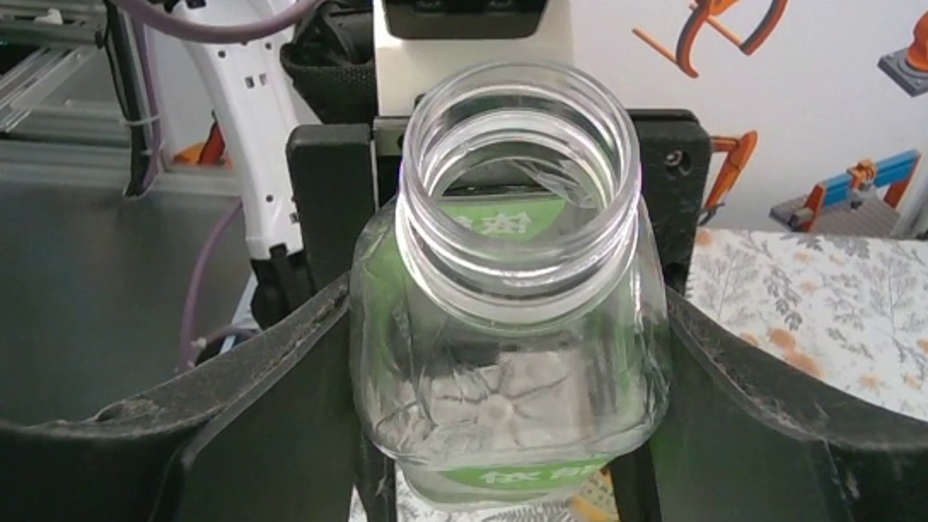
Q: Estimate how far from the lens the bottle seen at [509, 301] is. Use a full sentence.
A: The camera is separated from the bottle seen at [509, 301] by 11.3 cm.
